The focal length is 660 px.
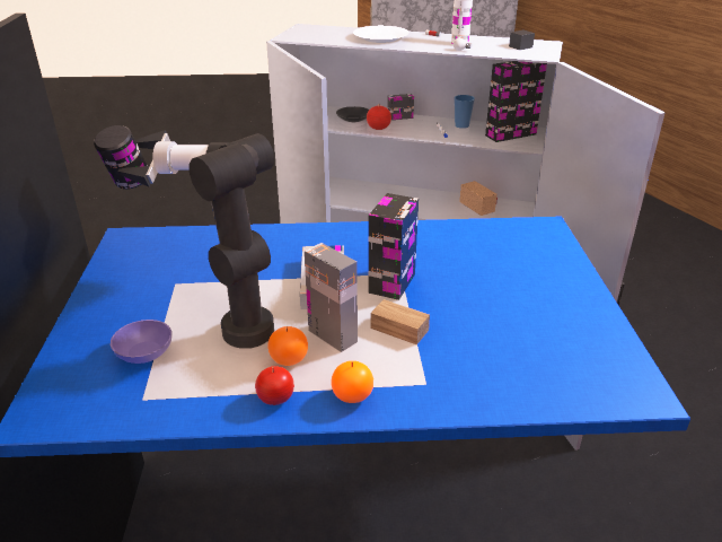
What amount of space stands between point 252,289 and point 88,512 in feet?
2.725

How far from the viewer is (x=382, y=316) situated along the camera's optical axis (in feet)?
4.064

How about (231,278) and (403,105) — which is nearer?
(231,278)

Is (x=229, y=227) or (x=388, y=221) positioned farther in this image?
(x=388, y=221)

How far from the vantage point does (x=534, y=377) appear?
45.36 inches

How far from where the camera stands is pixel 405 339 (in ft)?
4.053

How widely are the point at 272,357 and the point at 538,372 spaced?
1.534ft

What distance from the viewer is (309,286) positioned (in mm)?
1198

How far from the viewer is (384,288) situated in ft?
4.413

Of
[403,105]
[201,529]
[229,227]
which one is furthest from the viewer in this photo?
[403,105]

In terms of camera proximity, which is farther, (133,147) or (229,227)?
(133,147)

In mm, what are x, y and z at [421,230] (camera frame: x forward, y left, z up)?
(1586, -144, 96)

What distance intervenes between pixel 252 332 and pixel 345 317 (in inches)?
6.88

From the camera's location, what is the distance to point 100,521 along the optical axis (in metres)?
1.678

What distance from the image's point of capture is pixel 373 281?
1346 millimetres

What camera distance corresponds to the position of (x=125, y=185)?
133.9cm

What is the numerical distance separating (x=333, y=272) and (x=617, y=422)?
523 mm

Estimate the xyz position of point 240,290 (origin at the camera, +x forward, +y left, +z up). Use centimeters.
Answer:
(117.0, 21.2, -3.5)

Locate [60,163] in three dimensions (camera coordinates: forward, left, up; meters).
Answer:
(1.491, 0.676, 0.242)

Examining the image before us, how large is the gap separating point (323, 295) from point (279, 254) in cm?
35.0

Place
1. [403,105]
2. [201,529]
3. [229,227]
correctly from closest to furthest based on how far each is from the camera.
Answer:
1. [229,227]
2. [201,529]
3. [403,105]

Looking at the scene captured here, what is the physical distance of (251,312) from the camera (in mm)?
1200

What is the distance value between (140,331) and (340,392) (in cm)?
41.9
